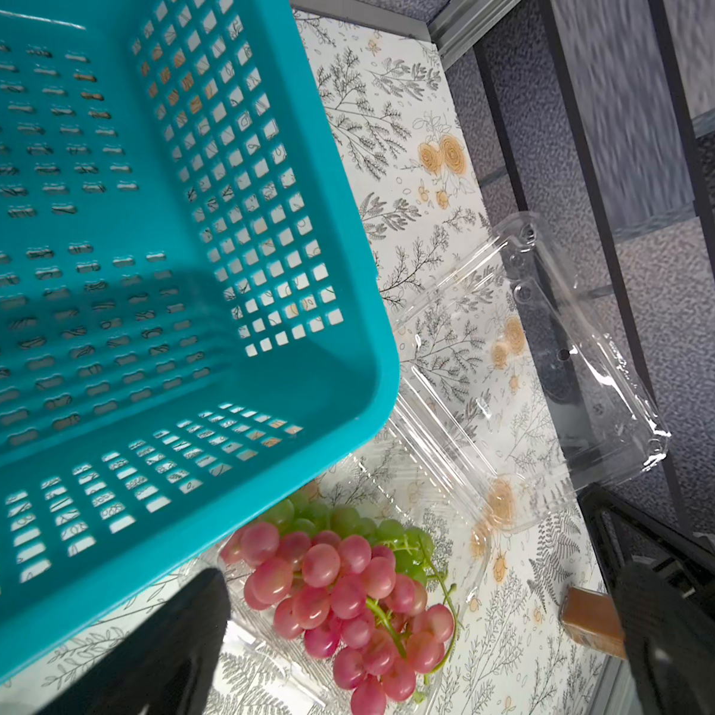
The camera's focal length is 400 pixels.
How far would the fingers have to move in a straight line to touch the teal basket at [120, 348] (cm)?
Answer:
19.1
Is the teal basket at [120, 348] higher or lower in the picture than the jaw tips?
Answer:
higher
